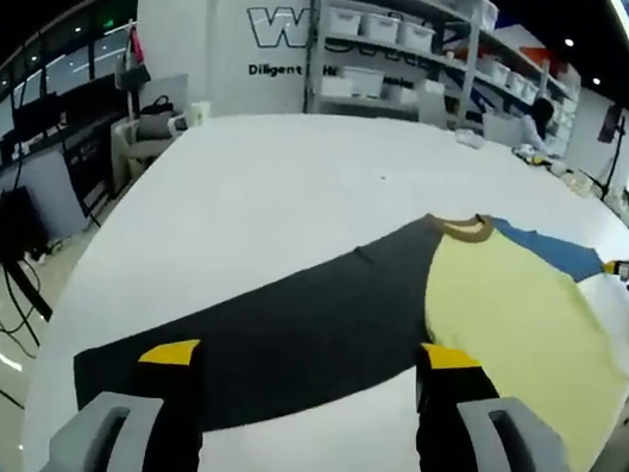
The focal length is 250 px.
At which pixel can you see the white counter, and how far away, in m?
(281, 189), 0.394 m

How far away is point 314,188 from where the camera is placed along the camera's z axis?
40.4 cm

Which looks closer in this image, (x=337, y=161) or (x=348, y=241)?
(x=348, y=241)

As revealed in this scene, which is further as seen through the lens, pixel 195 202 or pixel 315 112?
pixel 315 112

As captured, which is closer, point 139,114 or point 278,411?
point 278,411

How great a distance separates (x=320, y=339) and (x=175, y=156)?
52.6 cm

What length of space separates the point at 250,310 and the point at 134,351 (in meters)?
0.116

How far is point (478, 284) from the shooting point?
247 mm

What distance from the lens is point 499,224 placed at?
356 millimetres

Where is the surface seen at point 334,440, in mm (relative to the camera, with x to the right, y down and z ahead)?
(15, 140, 130)

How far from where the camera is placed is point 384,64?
217.7 cm

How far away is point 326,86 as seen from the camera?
1.781m

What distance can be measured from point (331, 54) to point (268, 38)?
64.9 cm

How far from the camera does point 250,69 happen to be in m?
2.014

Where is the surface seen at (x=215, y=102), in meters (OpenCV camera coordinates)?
(-0.977, -1.329, 2.125)

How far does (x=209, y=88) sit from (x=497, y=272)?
258.2cm

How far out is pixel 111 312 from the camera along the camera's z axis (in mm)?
185

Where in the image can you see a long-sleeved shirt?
(495,308)

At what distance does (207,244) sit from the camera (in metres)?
0.279
